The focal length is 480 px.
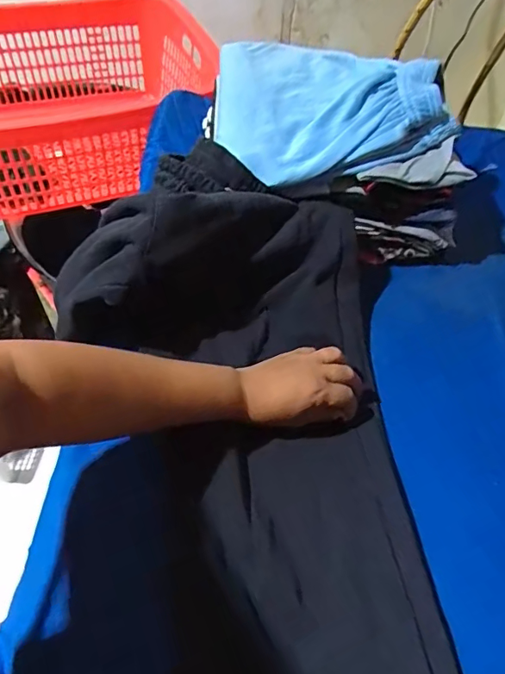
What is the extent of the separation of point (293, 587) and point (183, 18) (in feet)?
3.743

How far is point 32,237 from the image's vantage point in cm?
96.7

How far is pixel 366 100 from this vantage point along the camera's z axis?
0.570m

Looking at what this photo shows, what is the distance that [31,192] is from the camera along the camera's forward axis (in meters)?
0.853

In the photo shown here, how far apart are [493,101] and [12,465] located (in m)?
1.676

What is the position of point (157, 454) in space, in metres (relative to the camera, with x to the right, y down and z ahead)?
(-0.089, 0.110, 0.452)

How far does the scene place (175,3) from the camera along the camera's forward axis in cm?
104.1

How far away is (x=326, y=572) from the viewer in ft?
1.386

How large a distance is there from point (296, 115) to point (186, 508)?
46.0 centimetres

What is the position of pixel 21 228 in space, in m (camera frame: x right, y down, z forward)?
(-0.446, -0.209, 0.932)

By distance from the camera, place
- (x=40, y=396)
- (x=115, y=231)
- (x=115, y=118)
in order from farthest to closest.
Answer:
(x=115, y=118) → (x=115, y=231) → (x=40, y=396)

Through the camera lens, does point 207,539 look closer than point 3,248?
Yes

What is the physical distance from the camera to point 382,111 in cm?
56.3

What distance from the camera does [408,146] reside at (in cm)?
56.3

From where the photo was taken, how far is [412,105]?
1.841 ft

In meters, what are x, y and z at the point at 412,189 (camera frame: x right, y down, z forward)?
(0.188, -0.174, 0.567)

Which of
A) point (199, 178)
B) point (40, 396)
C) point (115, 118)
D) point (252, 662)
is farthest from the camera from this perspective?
point (115, 118)

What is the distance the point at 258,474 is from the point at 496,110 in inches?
56.49

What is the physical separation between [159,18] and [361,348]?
923 mm

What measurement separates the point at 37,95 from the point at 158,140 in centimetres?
57.4

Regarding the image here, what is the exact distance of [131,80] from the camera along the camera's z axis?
3.751ft

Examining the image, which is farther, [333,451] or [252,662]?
[333,451]

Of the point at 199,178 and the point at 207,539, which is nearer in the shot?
the point at 207,539
